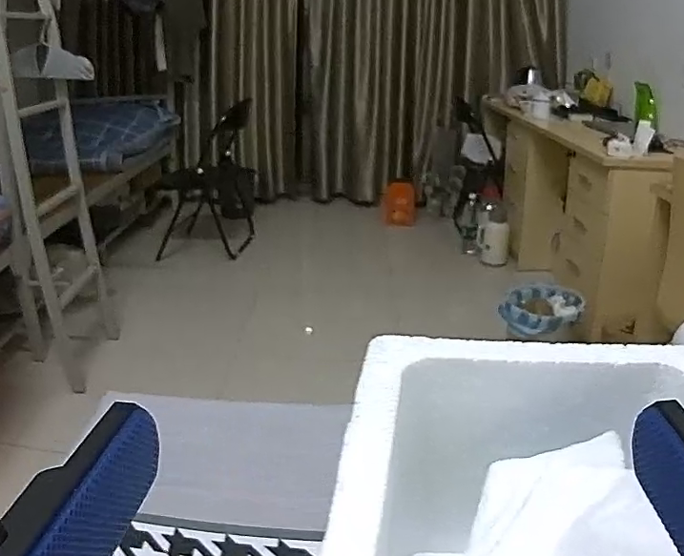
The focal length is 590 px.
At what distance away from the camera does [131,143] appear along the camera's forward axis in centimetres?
300.8

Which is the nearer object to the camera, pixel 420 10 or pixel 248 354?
pixel 248 354

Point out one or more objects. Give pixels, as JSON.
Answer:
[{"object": "soft white paper tissue", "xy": [590, 553]}]

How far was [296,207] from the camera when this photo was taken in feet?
12.26

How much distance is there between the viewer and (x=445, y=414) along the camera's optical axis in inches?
10.97

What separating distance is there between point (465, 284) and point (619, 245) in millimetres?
950

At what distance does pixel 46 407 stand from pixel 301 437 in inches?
60.78

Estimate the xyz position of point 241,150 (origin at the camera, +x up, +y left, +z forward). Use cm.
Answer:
(82.3, 66.1, 373.8)

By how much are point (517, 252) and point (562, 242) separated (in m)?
0.59

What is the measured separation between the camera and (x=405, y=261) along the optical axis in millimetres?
2862

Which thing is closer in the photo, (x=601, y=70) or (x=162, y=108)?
(x=601, y=70)

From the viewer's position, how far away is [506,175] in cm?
293.3

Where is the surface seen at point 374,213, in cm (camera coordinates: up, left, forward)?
(40.3, -20.1, 364.8)

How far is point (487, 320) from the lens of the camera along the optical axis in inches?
89.67

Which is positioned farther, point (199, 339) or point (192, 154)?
point (192, 154)

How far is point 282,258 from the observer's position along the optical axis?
2897 millimetres

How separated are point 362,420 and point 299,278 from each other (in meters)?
2.48

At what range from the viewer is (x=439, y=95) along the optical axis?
3.58 m
